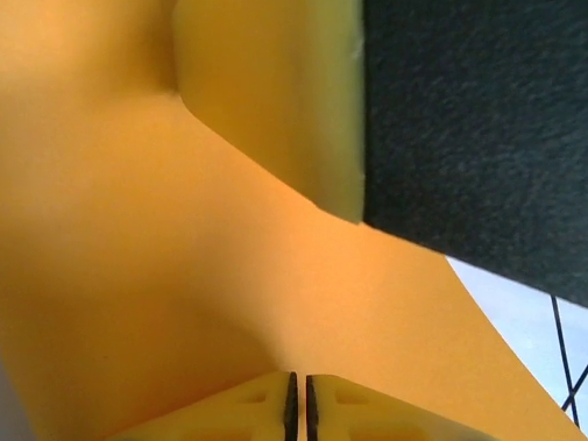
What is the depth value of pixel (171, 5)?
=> 7.8 centimeters.
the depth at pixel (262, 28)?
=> 4.8 centimeters.
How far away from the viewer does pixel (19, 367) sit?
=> 6.6 centimeters.
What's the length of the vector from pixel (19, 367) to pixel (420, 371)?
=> 9.5 centimeters.
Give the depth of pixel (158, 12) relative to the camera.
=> 7.7 centimeters.
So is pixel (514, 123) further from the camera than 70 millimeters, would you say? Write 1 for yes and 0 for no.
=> 0
